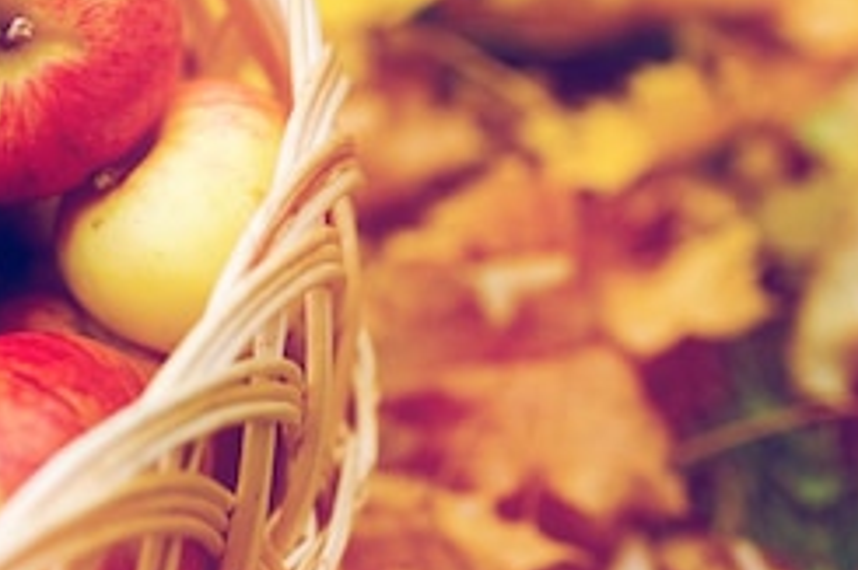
Operator: Need the farther of the fallen leaf seen at (544, 435) and the yellow apple seen at (173, 211) from the camera.
Robot: The fallen leaf.
